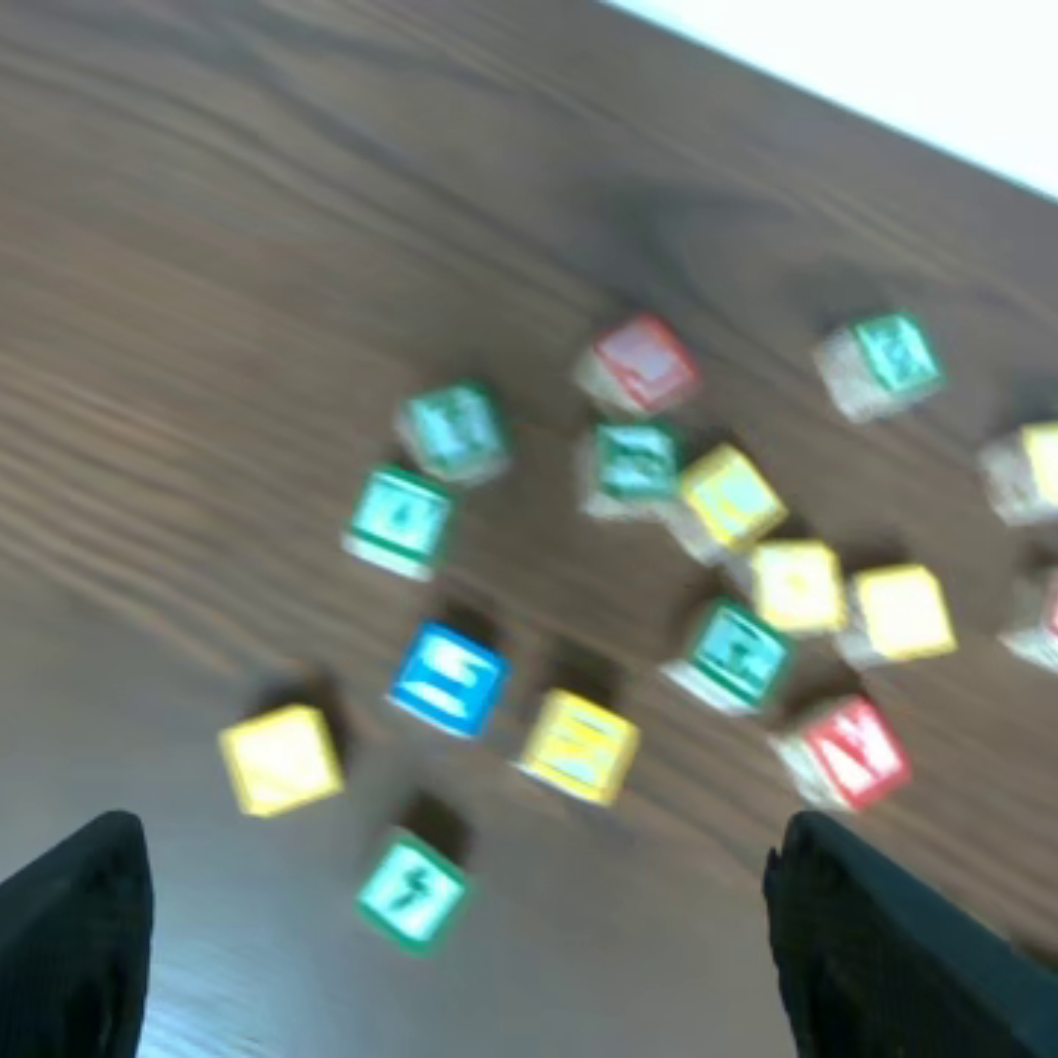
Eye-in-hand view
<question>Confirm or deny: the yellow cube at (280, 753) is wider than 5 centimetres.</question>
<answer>no</answer>
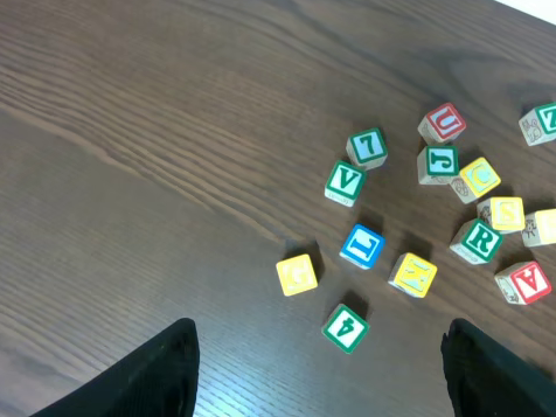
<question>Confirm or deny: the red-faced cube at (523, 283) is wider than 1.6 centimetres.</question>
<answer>yes</answer>
